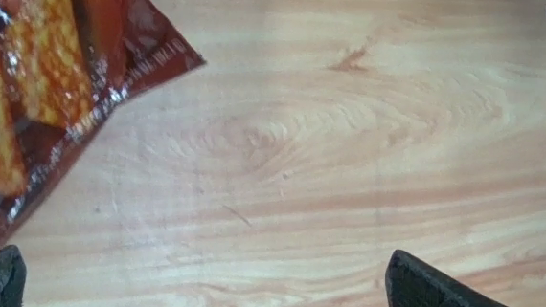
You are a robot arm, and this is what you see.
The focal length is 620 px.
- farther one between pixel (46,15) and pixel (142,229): pixel (142,229)
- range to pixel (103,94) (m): 0.227
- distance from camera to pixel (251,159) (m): 0.317
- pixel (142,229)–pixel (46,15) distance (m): 0.117
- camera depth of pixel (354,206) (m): 0.353
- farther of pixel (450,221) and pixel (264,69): pixel (450,221)
